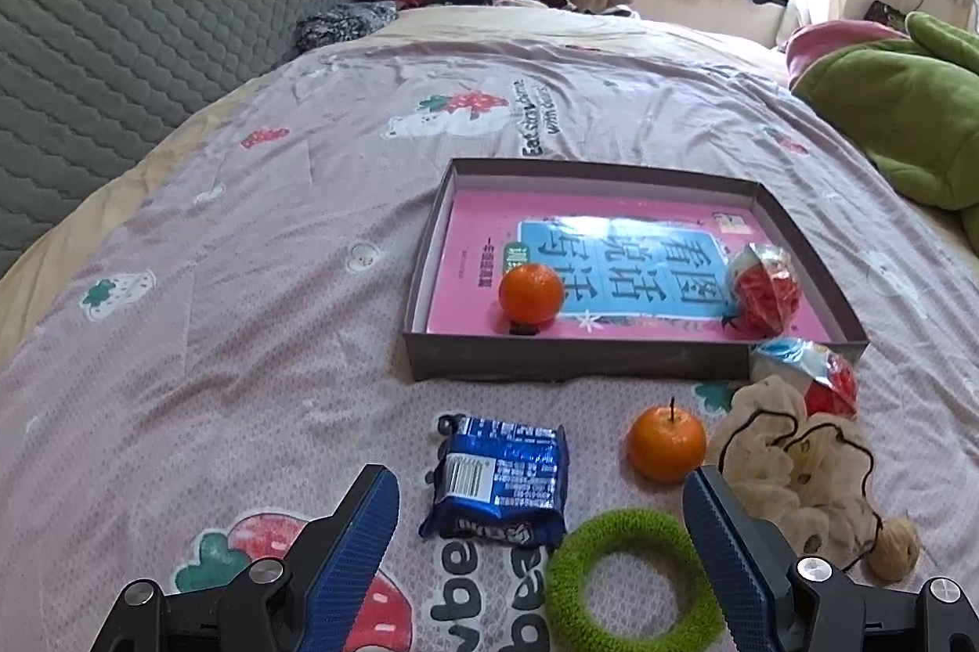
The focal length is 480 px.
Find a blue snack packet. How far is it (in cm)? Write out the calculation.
Pixel: (497, 480)
Edge pixels: (428, 474), (568, 487)
Size in pixels = √((568 - 428)² + (487 - 474)²) = 141 px
Actual size ≈ 6.4 cm
Distance = focal length · actual size / size in pixels = 480 · 6.4 / 141 = 21.8 cm
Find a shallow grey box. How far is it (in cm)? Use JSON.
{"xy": [553, 369], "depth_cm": 27.4}
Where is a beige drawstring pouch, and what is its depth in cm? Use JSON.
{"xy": [796, 474], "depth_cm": 19.9}
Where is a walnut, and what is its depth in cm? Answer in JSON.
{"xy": [894, 549], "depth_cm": 17.9}
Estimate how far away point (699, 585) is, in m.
0.17
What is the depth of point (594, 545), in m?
0.19
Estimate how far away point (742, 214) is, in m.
0.43
